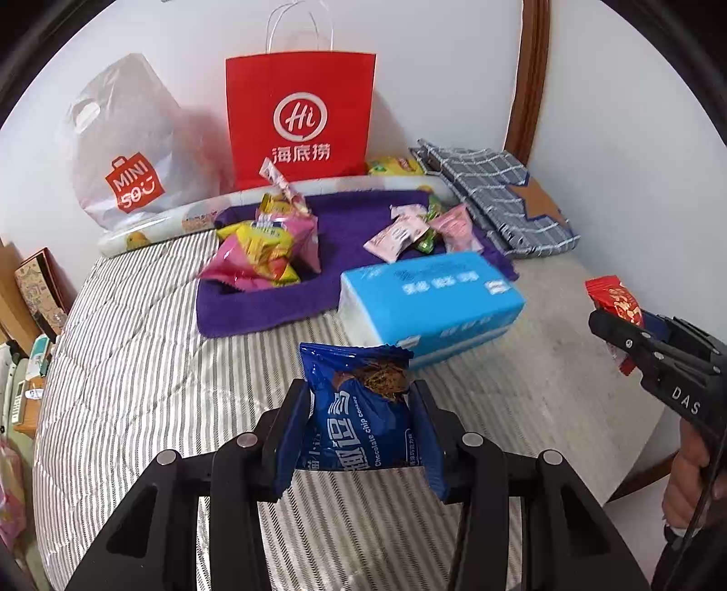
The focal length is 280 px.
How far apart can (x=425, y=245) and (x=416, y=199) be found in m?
0.137

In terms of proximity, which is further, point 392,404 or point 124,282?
point 124,282

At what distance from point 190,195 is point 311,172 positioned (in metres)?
0.208

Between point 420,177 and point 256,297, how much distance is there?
1.241ft

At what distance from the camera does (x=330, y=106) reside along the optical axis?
347mm

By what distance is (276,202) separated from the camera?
1.053 feet

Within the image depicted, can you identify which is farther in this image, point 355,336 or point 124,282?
point 124,282

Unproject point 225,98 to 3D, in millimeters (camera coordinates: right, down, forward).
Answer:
(-249, -405, 355)

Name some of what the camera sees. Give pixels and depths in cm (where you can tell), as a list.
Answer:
- blue chocolate chip cookie packet (363, 414): 10.4 cm
- red paper bag (299, 118): 35.1 cm
- white plastic bag (122, 150)
- folded grey checked cloth (500, 200): 45.0 cm
- red snack packet (613, 298)
- blue tissue pack (432, 302): 21.6 cm

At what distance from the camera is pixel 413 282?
228mm

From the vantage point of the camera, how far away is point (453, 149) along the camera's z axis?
53.9cm

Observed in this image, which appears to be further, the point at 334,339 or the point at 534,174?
the point at 534,174

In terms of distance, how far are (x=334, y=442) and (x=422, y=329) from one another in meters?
0.121

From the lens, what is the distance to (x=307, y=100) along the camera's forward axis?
331mm

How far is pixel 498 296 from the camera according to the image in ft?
0.756

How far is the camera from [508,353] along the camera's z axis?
26.0cm

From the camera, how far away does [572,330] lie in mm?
290

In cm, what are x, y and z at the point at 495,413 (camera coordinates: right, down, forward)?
(11.8, 8.5, 21.3)
